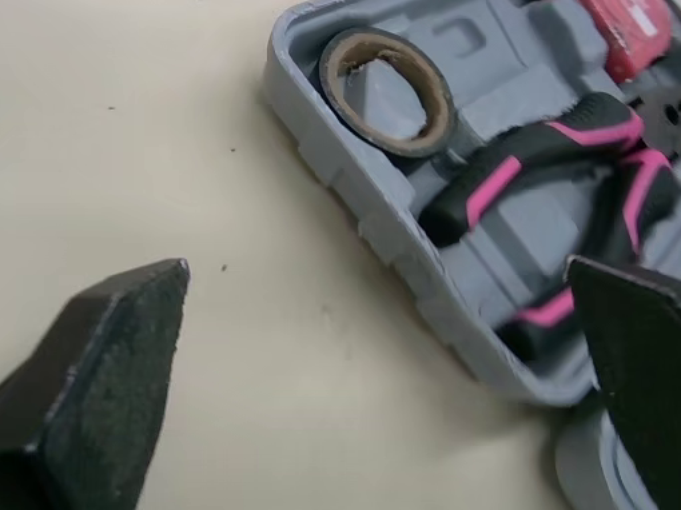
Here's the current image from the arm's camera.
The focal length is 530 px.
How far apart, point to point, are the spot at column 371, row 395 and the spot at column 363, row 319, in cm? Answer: 1.9
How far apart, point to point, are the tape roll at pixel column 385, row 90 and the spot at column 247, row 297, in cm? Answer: 7.1
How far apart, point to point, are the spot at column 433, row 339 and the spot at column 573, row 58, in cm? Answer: 12.4
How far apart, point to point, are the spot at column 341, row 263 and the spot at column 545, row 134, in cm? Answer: 7.9
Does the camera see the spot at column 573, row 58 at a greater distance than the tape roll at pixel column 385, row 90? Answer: Yes
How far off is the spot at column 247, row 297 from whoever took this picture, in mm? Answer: 127
